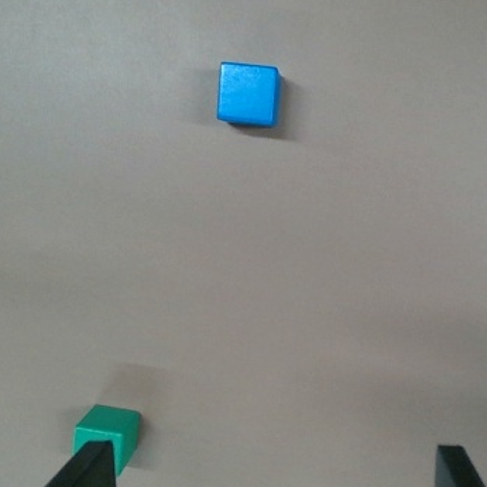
Laterally, the blue block at column 249, row 86 lies away from the gripper tips by four centimetres to the left.
The forward offset of the blue block at column 249, row 86 from the gripper's fingertips along the gripper's axis is thirty-three centimetres.
